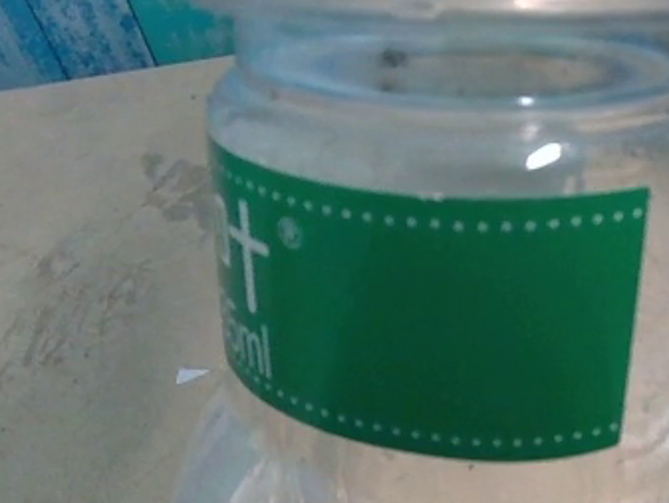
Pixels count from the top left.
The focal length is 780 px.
Tell me the distance from the camera to point <26, 255>. In inches, please. About 17.0 inches.
Depth check: which is nearer the camera, point <124, 245> or point <18, 154>? Point <124, 245>.
Say whether point <157, 462> sits closer to the lens than point <40, 191> does. Yes.
Looking at this photo, what's the depth of point <32, 211> (inches)? About 18.5 inches.
i need the depth for point <155, 480>
In inches, please. About 10.9 inches.
